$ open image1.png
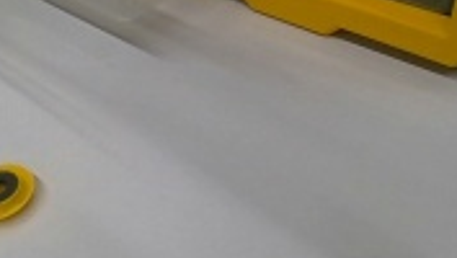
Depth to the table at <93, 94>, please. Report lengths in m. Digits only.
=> 0.275
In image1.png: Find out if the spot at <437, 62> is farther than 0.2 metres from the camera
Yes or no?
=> yes
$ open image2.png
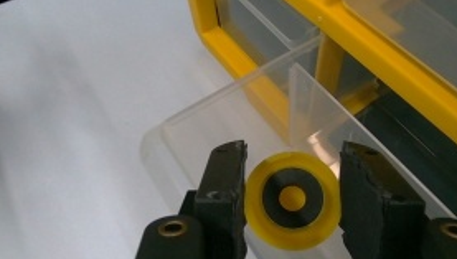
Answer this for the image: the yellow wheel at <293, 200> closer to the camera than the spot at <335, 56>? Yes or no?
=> yes
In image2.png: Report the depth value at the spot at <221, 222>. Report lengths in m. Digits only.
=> 0.071
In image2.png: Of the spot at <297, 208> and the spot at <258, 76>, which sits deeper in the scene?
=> spot at <258, 76>
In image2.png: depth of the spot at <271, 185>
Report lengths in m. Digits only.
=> 0.087
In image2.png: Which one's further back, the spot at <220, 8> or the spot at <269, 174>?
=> spot at <220, 8>
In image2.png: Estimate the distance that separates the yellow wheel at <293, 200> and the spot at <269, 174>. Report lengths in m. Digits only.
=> 0.009
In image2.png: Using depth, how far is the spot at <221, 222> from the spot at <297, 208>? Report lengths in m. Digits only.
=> 0.023
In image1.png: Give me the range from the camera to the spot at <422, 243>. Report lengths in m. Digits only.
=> 0.202
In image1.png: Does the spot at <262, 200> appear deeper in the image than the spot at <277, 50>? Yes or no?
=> no
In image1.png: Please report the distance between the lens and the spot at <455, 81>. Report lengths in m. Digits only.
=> 0.265
